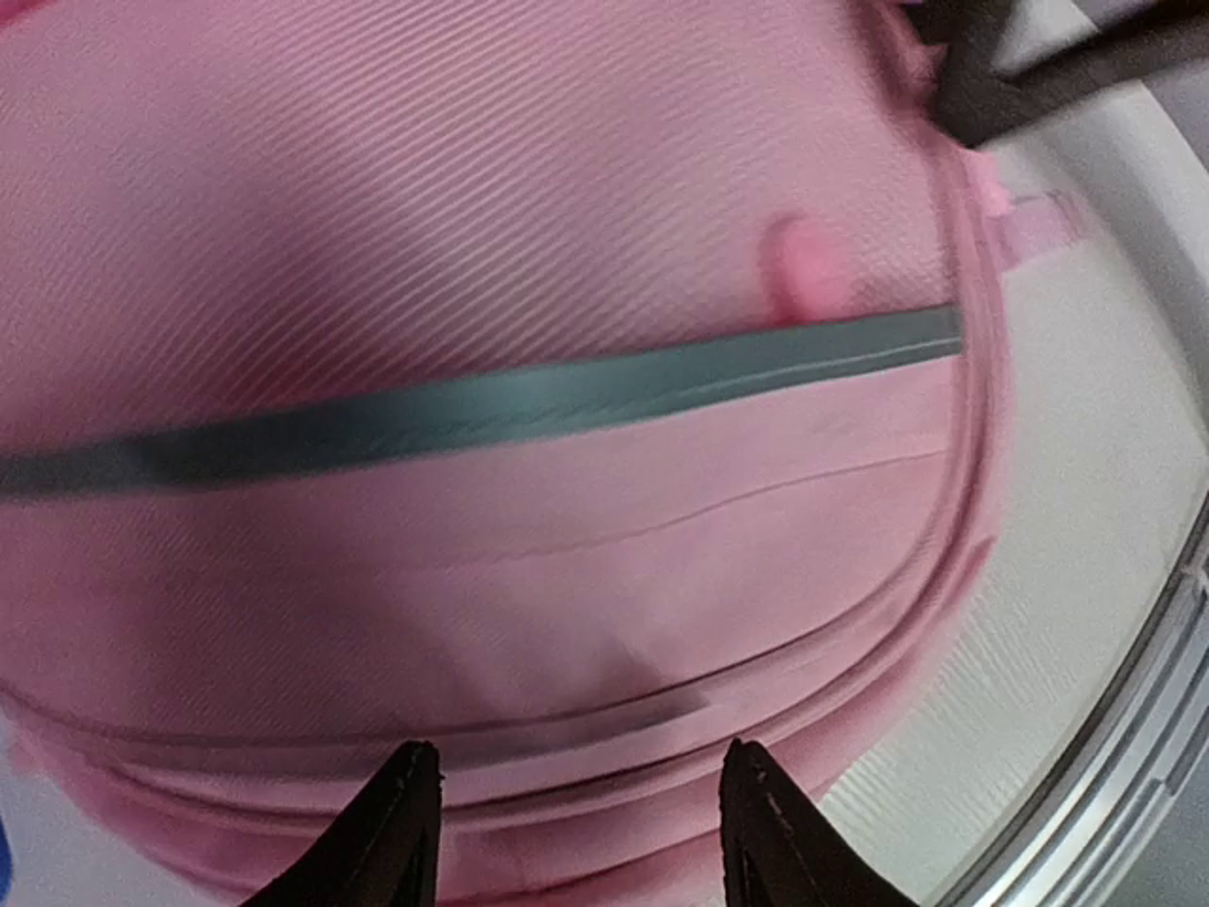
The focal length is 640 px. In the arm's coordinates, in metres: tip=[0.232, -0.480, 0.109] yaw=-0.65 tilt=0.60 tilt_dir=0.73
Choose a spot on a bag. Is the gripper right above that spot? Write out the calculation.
Bag: pixel (505, 376)
Where the gripper would land: (554, 670)
Error right in the picture ≈ -0.014 m
Error up in the picture ≈ 0.078 m
Picture right, in the arm's axes = (cos(yaw), sin(yaw)) = (cos(-0.65), sin(-0.65)) = (0.796, -0.605)
Picture up, in the arm's axes = (-sin(yaw), cos(yaw)) = (0.605, 0.796)
Move = error right × picture right + error up × picture up = -0.014 × (0.796, -0.605) + 0.078 × (0.605, 0.796) = (0.036, 0.071) m
Target = tip + move = (0.232, -0.480) + (0.036, 0.071) = (0.268, -0.409) m
Distance to move = √(0.036² + 0.071²) = 0.080 m
Lined up (within 0.02 m)? 0.080 ≥ 0.02, so no
